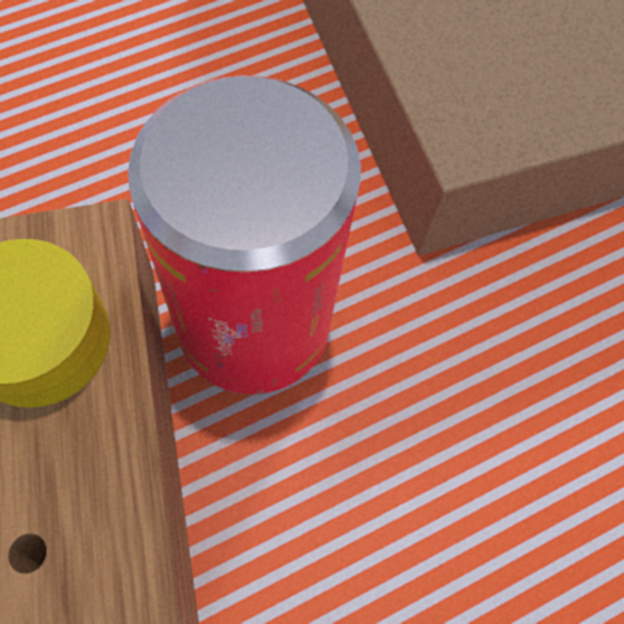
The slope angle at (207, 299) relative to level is 90°.
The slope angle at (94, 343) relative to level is 90°.
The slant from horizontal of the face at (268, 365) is 90°.
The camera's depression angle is 66°.
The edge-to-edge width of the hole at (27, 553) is 1.2 cm.
